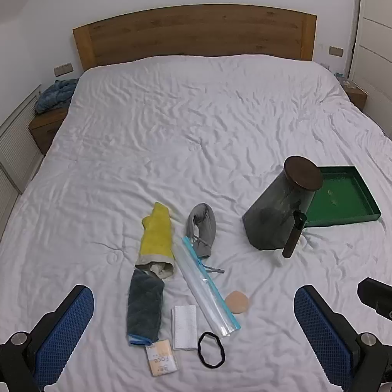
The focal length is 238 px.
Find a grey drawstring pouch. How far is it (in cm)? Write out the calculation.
Pixel: (202, 229)
Endpoints: (196, 255), (205, 203)
Size in pixels = √((205 − 196)² + (255 − 203)²) = 53 px
Real size ≈ 13.1 cm
Depth = focal length × real size / size in pixels = 238 × 13.1 / 53 = 58.8 cm
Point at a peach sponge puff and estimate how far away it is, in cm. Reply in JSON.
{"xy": [237, 301], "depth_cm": 47.7}
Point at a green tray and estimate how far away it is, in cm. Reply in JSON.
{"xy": [345, 195], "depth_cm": 63.1}
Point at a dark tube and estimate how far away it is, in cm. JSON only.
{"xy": [292, 234], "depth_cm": 45.6}
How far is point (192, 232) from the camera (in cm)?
57.1
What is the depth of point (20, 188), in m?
1.34
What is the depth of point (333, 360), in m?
0.07
